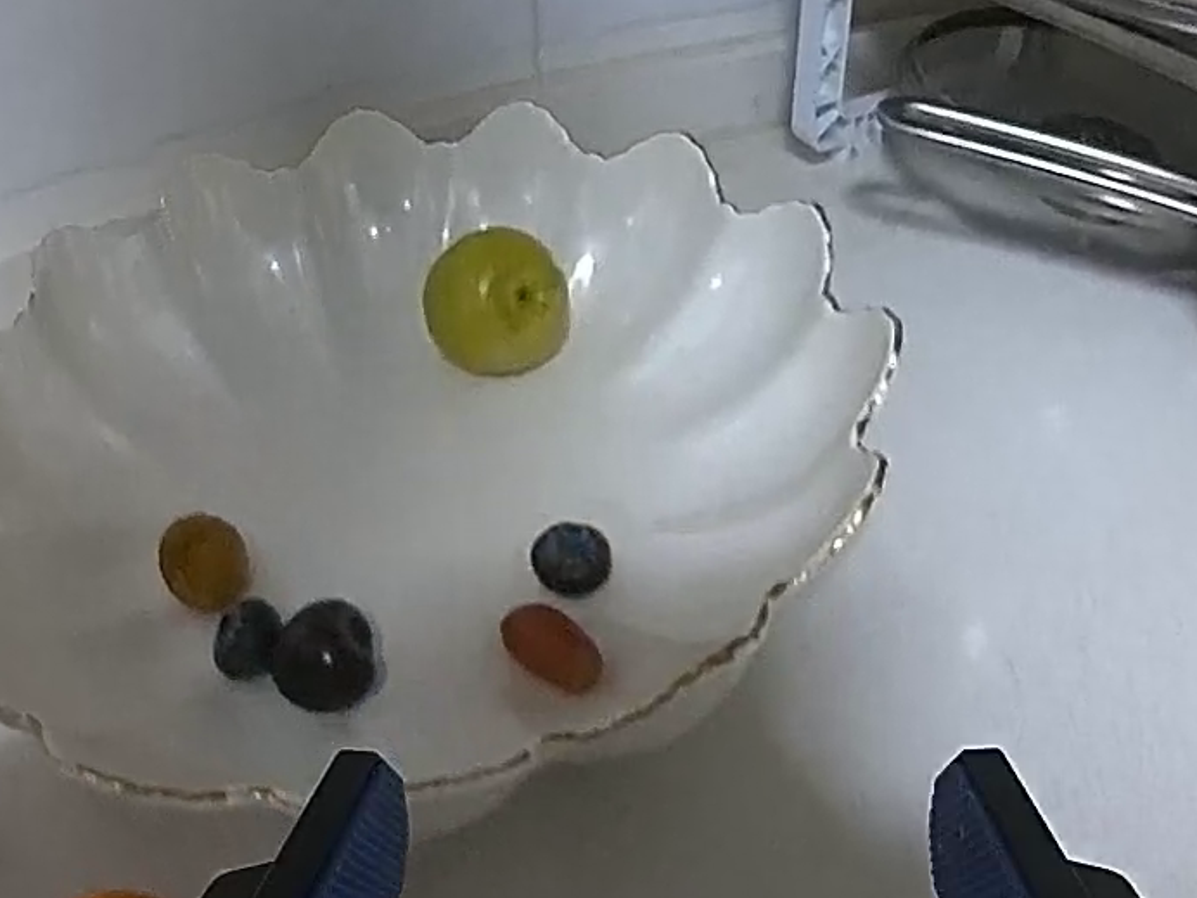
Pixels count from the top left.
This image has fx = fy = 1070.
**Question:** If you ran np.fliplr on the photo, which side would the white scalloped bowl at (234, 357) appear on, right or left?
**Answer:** right

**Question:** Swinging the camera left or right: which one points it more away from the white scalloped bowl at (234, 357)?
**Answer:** right

